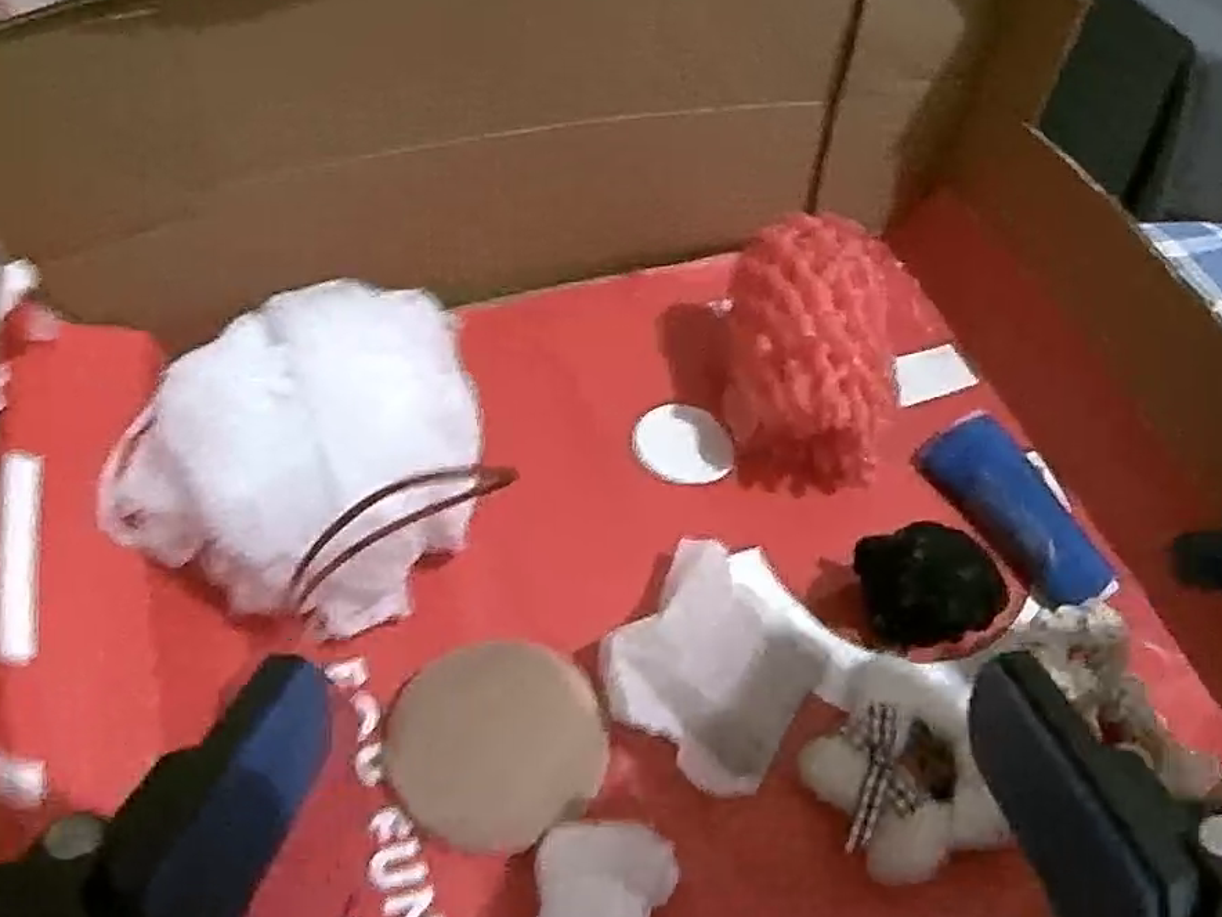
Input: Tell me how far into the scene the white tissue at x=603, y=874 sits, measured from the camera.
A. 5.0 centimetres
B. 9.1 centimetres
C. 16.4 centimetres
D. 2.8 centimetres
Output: C
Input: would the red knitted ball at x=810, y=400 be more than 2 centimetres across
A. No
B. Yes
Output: B
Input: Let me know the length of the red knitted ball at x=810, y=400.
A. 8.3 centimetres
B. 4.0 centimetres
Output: A
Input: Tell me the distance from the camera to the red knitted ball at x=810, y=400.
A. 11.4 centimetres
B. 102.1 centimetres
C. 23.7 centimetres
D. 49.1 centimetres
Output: C
